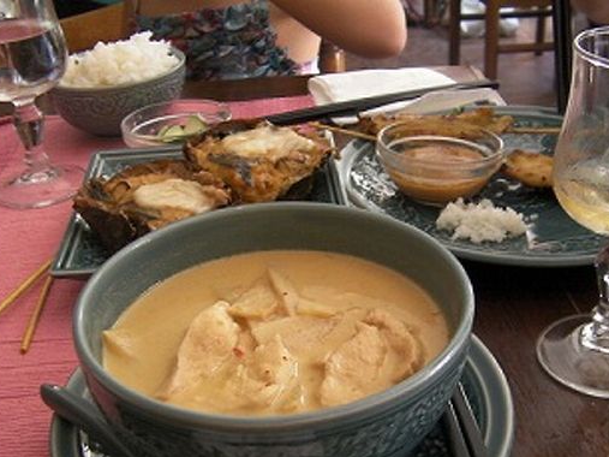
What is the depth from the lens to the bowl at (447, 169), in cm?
56.4
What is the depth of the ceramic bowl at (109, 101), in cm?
69.8
